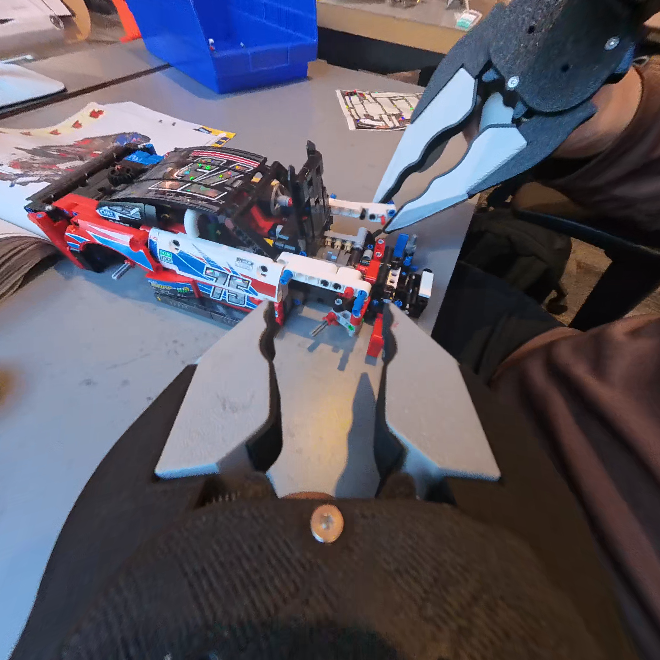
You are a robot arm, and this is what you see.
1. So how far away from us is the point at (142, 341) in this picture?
19.3 centimetres.
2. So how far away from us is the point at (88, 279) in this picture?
21.9 centimetres.
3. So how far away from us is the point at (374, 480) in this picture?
15.4 centimetres.
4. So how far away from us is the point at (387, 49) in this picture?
53.6 centimetres.
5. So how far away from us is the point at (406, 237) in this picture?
24.5 centimetres.
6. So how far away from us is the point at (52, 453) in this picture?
15.1 centimetres.
